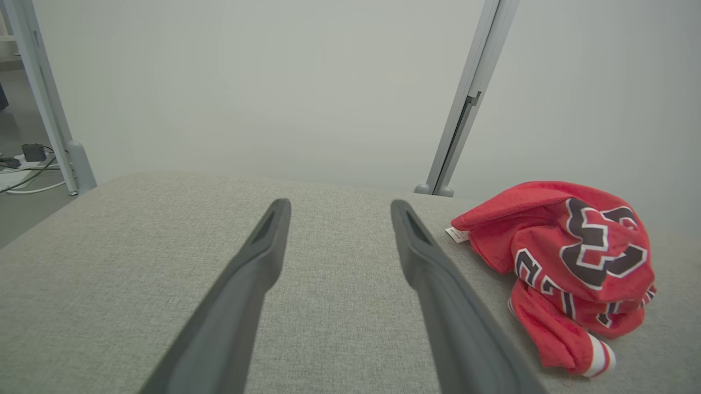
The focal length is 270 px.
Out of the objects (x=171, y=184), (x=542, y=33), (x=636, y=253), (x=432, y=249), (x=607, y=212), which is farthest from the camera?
(x=542, y=33)

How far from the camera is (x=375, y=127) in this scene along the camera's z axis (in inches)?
26.39

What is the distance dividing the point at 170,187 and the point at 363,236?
28.2cm

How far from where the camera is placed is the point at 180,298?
21.9cm

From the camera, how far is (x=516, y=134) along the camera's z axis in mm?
672

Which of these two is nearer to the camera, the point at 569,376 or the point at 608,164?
the point at 569,376

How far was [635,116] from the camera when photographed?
0.638 m

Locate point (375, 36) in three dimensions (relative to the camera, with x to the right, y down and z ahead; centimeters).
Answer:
(5.8, -33.3, 56.8)

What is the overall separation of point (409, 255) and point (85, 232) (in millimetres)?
353

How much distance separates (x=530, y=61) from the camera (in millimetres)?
585

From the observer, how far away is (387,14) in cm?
54.7

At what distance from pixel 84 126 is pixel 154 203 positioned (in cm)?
59.3

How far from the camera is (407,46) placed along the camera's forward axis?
57.7cm

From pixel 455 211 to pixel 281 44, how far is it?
49.8 cm

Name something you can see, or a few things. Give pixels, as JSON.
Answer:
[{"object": "small white label", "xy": [457, 233]}]

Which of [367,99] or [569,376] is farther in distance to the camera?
[367,99]

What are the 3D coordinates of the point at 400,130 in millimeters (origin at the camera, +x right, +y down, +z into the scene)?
(131, -153, 673)

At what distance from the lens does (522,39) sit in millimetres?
563
